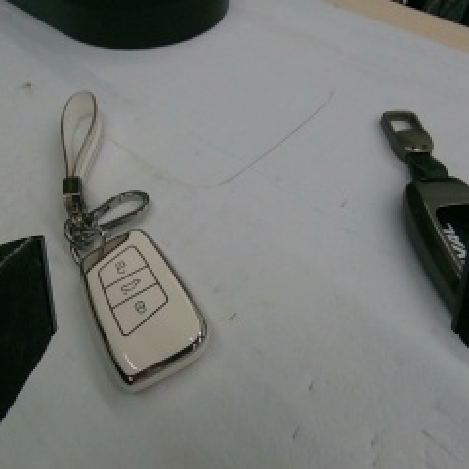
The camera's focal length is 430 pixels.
If someone said the key fob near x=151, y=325 is to the right of the car key near x=450, y=213 in this photo, would they be right?
(A) yes
(B) no
(B) no
To drag the key fob away from the car key near x=450, y=213, should I pull it rightward in the picture?
(A) yes
(B) no
(B) no
If your eyes travel down the frame, which of the car key near x=450, y=213 or the key fob is the final one they meet?
(A) the car key
(B) the key fob
(B) the key fob
